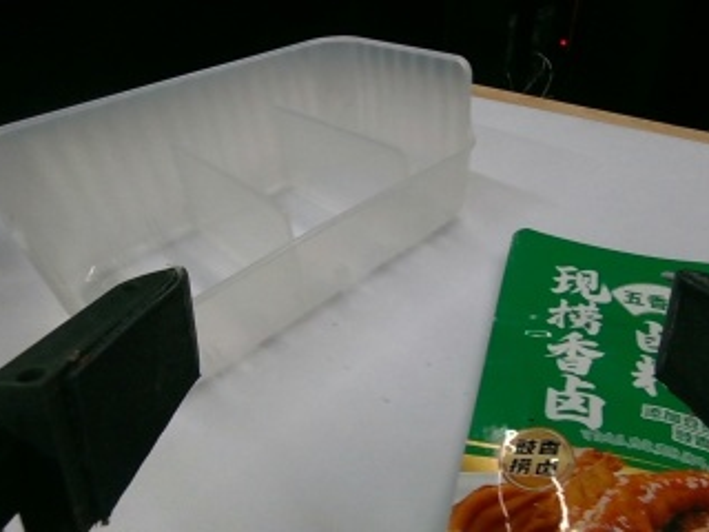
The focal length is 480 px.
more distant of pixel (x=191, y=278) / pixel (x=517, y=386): pixel (x=191, y=278)
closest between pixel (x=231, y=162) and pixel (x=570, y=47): pixel (x=231, y=162)
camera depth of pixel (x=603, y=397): 18.1 centimetres
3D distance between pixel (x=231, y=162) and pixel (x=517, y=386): 22.6 centimetres
